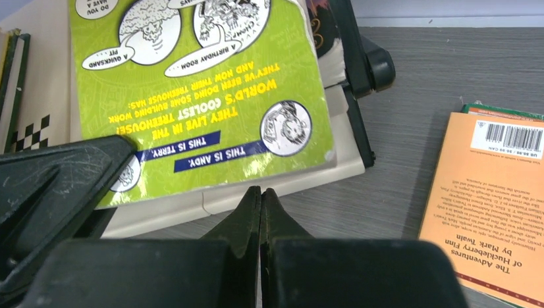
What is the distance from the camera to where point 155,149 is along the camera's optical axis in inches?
5.47

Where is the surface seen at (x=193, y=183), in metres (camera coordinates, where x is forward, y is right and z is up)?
(0.132, -0.037, -0.014)

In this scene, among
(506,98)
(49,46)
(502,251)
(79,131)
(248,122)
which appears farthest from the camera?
(506,98)

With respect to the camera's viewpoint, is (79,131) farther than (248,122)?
Yes

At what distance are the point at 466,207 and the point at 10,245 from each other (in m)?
0.35

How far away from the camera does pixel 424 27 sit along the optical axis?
1.302 feet

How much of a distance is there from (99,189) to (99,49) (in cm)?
7.5

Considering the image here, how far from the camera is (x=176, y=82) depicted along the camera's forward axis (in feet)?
0.45

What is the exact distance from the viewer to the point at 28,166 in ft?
0.43

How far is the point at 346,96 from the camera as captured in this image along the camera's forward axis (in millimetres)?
179

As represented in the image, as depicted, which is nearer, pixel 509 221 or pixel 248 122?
pixel 248 122

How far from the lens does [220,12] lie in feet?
0.44

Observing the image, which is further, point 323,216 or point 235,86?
point 323,216

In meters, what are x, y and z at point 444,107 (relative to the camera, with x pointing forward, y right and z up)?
(0.361, 0.218, 0.058)

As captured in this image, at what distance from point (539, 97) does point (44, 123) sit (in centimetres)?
52.6

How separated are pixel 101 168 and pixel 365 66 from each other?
154 mm

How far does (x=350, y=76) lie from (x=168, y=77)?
0.10 meters

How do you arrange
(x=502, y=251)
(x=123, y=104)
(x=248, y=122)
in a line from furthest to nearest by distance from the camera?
1. (x=502, y=251)
2. (x=123, y=104)
3. (x=248, y=122)

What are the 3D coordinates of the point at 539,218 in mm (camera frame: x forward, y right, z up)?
(265, 247, -59)

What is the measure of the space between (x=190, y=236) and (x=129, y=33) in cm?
34.9

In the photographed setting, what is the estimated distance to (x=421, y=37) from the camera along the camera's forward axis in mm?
395

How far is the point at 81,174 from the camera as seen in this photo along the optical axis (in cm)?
13.5

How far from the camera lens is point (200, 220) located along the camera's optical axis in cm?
43.8
